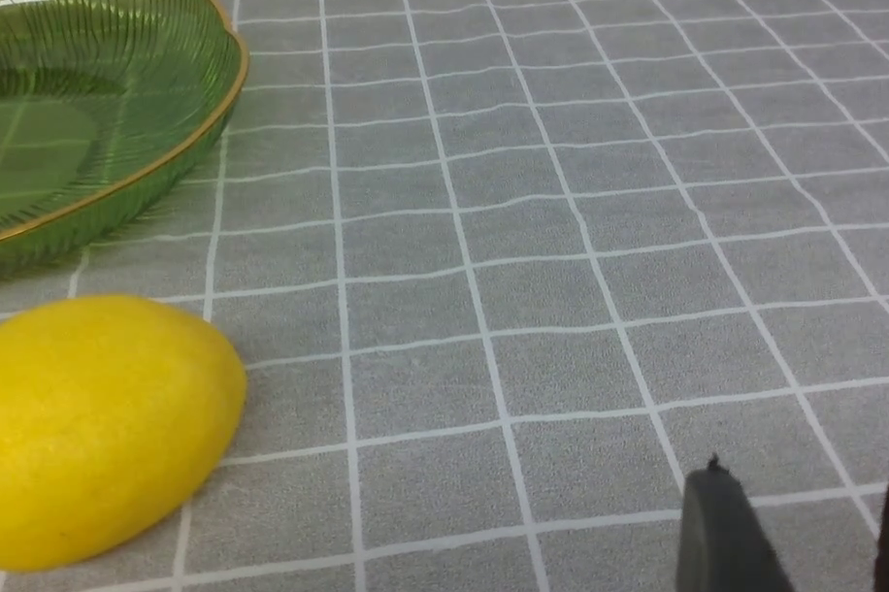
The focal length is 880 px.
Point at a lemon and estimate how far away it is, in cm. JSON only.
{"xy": [73, 421], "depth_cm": 21.2}
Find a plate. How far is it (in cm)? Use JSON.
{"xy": [38, 77], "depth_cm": 43.9}
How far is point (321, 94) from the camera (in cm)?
43.1
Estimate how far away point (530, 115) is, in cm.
41.7
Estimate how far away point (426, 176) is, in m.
0.379
